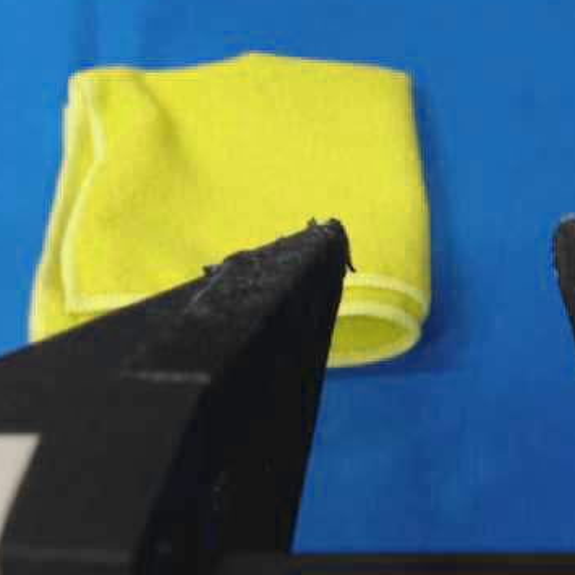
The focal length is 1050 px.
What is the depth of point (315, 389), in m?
0.134
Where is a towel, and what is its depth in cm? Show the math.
Pixel: (235, 187)
Opposite edges: (55, 189), (427, 221)
Size in pixels = √((427 - 55)² + (221 - 189)²) = 373 px
Physical size ≈ 14.5 cm
Depth = focal length · physical size / size in pixels = 1050 · 14.5 / 373 = 40.8 cm
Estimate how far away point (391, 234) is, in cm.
40.2
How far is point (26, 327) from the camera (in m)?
0.389
